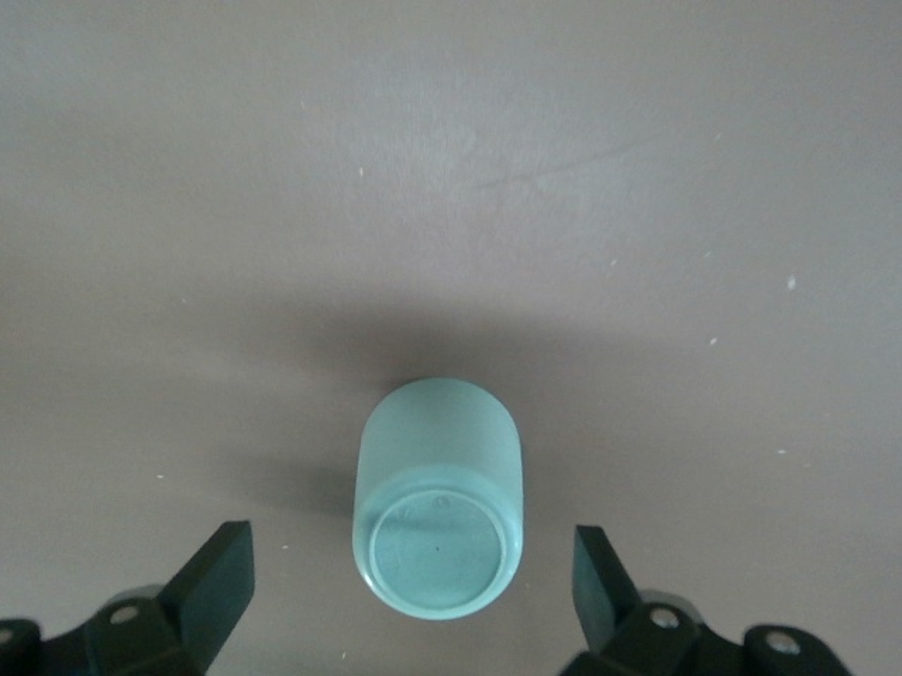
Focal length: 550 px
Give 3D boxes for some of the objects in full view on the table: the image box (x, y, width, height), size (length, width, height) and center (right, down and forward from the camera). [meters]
1. light teal plastic cup: [352, 377, 171, 243], [0.063, 0.060, 0.085], [-0.002, 0.054, 0.216] m

